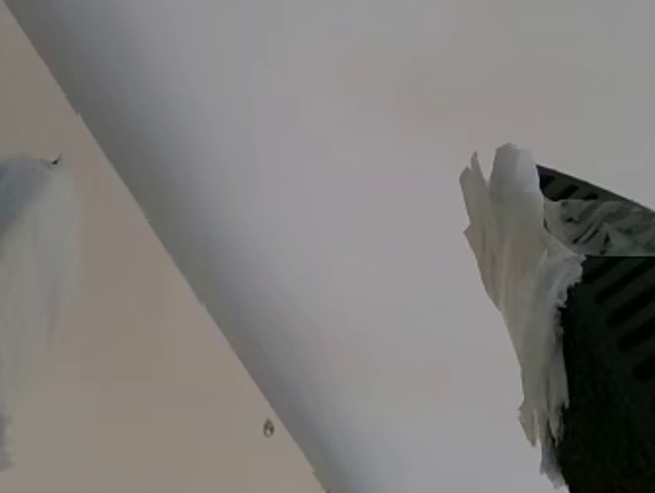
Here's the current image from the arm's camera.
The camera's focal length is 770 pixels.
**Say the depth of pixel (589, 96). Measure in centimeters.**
Approx. 44.5 cm.

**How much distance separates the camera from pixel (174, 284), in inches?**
Approx. 22.3 in.

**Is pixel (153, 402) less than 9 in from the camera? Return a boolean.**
False

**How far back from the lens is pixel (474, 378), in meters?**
Approx. 0.671 m.

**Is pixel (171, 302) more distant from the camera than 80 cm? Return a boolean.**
False

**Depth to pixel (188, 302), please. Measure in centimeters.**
Approx. 58.3 cm.

